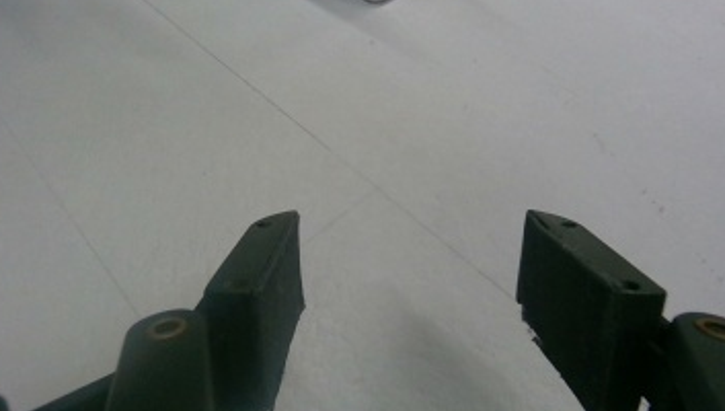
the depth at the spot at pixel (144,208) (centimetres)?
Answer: 17.1 centimetres or so.
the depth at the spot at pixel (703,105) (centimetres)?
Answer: 20.2 centimetres or so.
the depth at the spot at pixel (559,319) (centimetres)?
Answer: 8.0 centimetres or so.
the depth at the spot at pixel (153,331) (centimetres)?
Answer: 6.6 centimetres or so.
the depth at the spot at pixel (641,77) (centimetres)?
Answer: 21.3 centimetres or so.
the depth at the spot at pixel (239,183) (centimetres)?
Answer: 17.8 centimetres or so.
